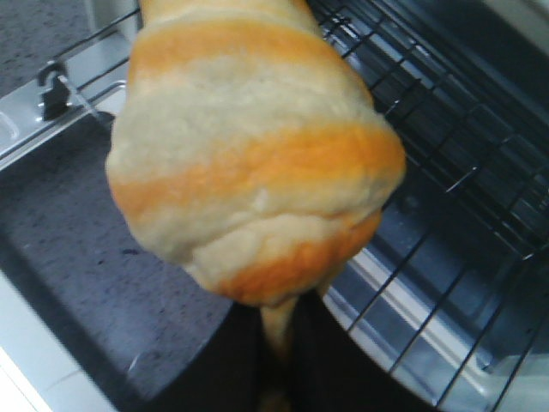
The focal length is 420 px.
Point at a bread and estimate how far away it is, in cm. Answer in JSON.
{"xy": [256, 163], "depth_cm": 9.0}
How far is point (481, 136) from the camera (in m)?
0.286
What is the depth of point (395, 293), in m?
0.230
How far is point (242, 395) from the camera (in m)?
0.065
